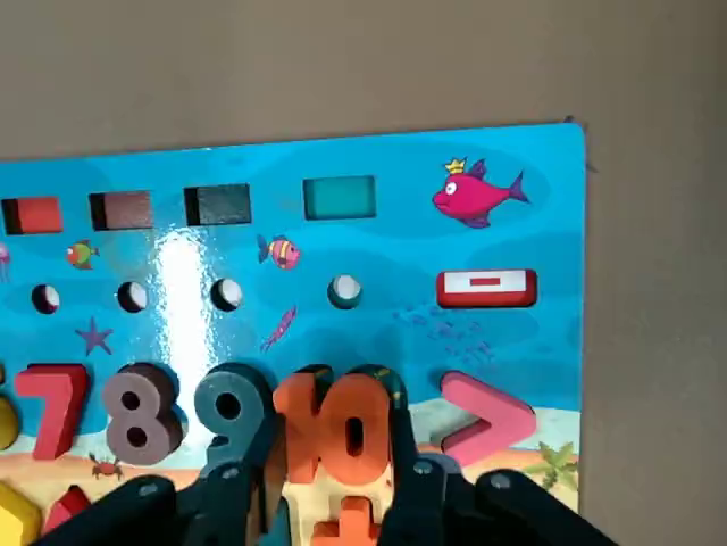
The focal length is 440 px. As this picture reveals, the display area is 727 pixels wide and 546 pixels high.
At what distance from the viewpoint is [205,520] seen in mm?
84

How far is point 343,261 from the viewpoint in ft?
0.510

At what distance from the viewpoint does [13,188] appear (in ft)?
0.559

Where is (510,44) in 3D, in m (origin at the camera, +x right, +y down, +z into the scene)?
(0.047, -0.075, 0.142)

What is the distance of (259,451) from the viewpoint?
12.2 centimetres

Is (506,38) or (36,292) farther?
(36,292)

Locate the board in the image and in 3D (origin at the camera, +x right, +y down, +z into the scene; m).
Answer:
(387, 243), at (0.008, -0.011, 0.152)

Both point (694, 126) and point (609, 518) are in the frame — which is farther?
point (609, 518)

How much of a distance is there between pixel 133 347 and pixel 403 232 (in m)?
0.115

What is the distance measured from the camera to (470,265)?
150 millimetres

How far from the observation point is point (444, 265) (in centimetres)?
15.1

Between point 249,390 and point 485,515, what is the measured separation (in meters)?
0.094

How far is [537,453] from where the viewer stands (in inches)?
6.15

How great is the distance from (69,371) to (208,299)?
0.066m

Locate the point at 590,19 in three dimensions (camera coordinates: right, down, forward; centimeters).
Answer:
(7.1, -8.0, 13.7)

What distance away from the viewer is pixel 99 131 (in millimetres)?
166
